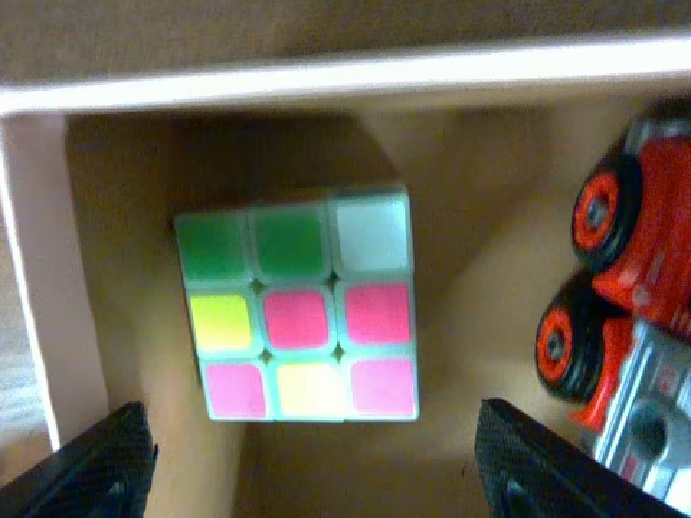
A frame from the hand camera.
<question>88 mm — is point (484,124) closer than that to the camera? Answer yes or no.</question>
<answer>No</answer>
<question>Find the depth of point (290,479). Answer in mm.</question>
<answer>Approx. 191 mm</answer>
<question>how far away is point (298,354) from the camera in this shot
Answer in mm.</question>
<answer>Approx. 116 mm</answer>
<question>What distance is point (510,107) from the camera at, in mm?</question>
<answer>Approx. 148 mm</answer>
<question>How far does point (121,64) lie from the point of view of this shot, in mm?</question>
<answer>Approx. 161 mm</answer>
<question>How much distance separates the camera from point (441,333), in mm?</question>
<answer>Approx. 170 mm</answer>
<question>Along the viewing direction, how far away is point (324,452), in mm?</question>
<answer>Approx. 186 mm</answer>
